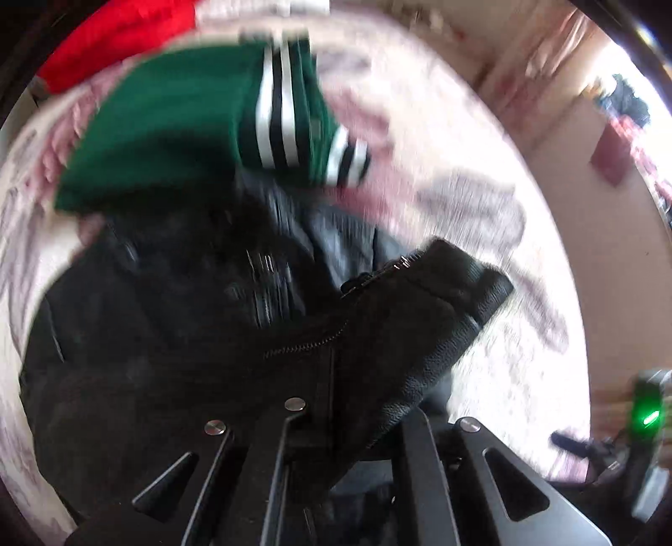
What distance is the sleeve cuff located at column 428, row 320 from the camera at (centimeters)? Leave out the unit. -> 7.4
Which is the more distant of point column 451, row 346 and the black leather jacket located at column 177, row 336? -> black leather jacket located at column 177, row 336
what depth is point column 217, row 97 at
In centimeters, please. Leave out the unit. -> 13.0
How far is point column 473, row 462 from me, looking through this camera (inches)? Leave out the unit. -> 1.8
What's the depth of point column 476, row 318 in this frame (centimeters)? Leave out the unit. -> 6.6
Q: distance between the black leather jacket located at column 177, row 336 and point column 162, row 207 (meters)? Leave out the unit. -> 0.092
